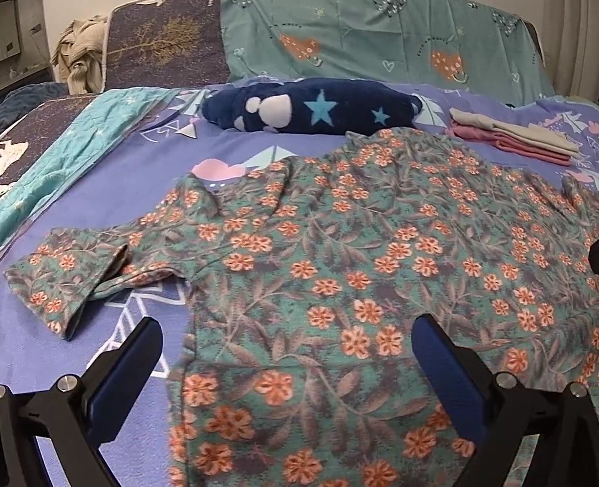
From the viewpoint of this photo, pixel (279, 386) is 0.13 m away.
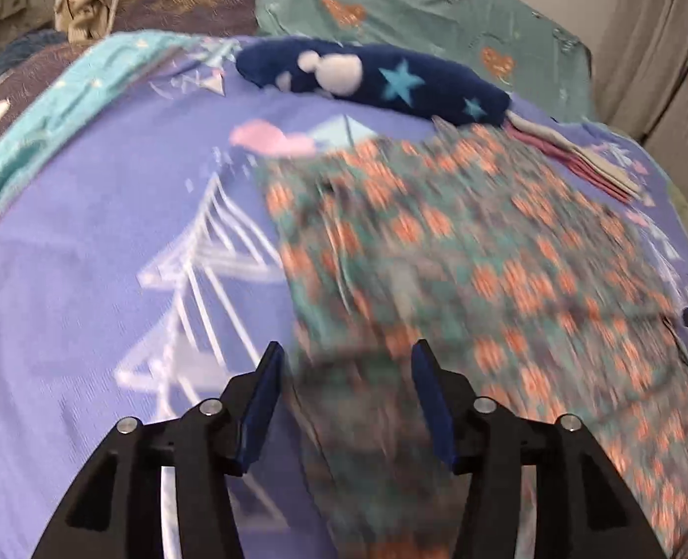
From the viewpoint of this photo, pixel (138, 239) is 0.17 m away.
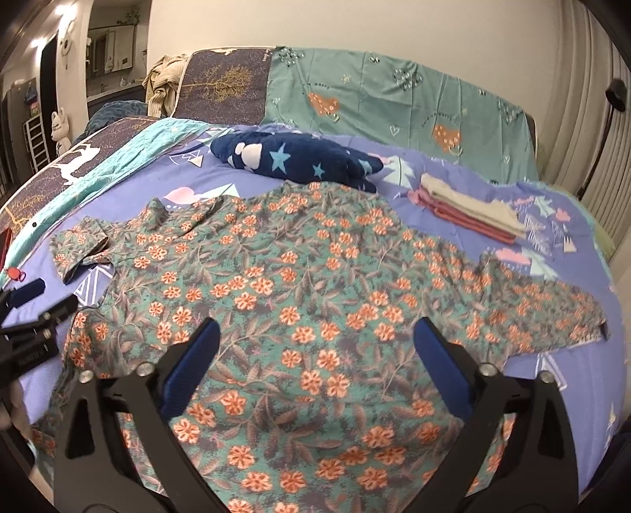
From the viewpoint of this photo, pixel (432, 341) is 0.09 m away.
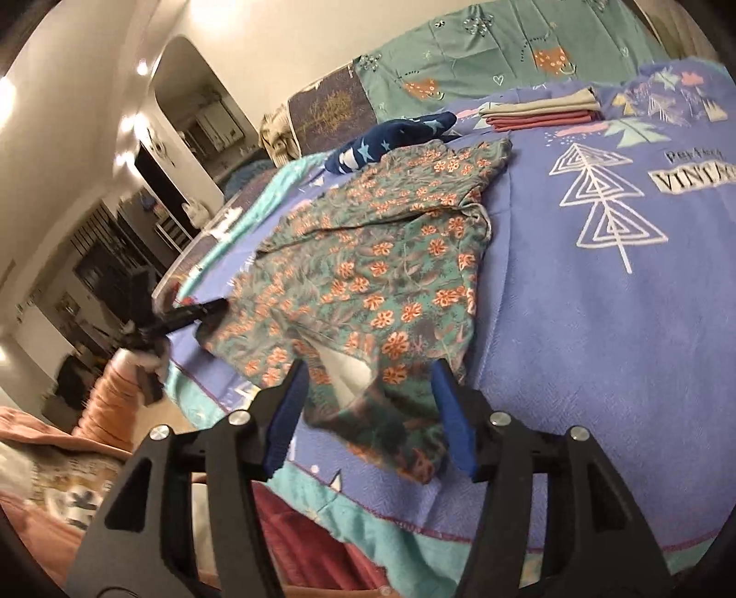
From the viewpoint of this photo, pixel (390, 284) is 0.24 m away.
